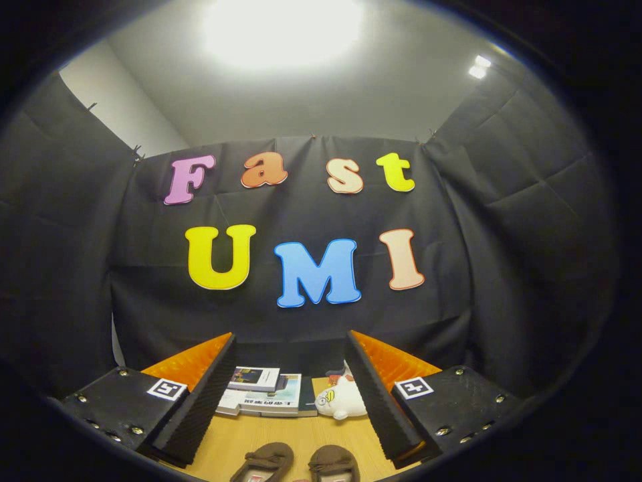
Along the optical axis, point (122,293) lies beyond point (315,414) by 0.321 m.
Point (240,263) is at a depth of 0.889 m.
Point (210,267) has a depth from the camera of 0.863 m.
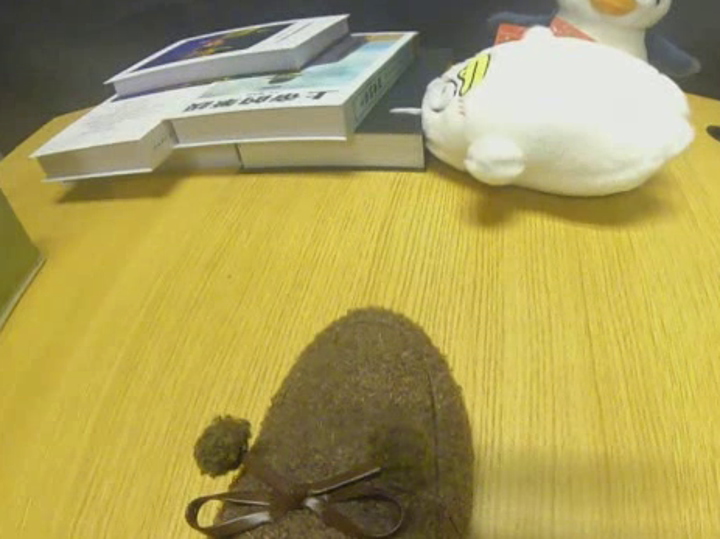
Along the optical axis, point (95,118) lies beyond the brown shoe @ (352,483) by 0.313 m.
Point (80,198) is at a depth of 0.469 m.
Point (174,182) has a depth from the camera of 0.441 m.
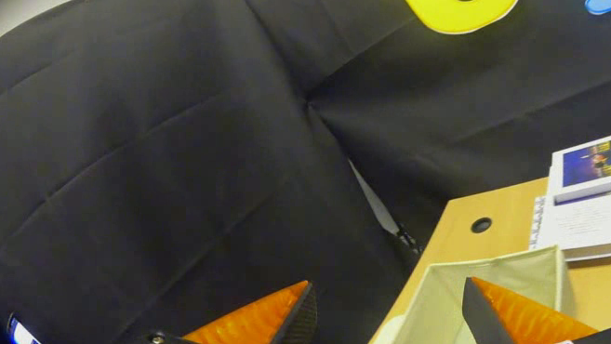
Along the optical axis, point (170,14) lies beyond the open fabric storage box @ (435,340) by 0.464 m.
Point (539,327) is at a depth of 0.070 m.
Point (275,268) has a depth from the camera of 0.839 m.
